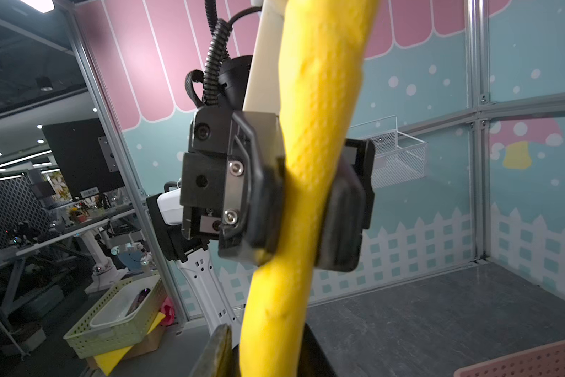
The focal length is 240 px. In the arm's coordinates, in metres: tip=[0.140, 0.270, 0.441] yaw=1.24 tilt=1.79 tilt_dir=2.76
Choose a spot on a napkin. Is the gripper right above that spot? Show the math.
Napkin: pixel (319, 91)
Going straight down, the gripper lands: below the image
Error right in the image ≈ 0.032 m
Error up in the image ≈ -0.024 m, after correcting for the viewing angle (in raw pixels, the point is above the landing spot)
Image right, in the arm's axes = (cos(yaw), sin(yaw)) = (cos(1.24), sin(1.24)) = (0.325, 0.946)
Image up, in the arm's axes = (-sin(yaw), cos(yaw)) = (-0.946, 0.325)
Move = error right × image right + error up × image up = 0.032 × (0.325, 0.946) + (-0.024) × (-0.946, 0.325) = (0.033, 0.022) m
Goal = tip + move = (0.140, 0.270) + (0.033, 0.022) = (0.173, 0.292) m
Length of the move = √(0.033² + 0.022²) = 0.040 m
Lined up (within 0.02 m)? 0.040 ≥ 0.02, so no
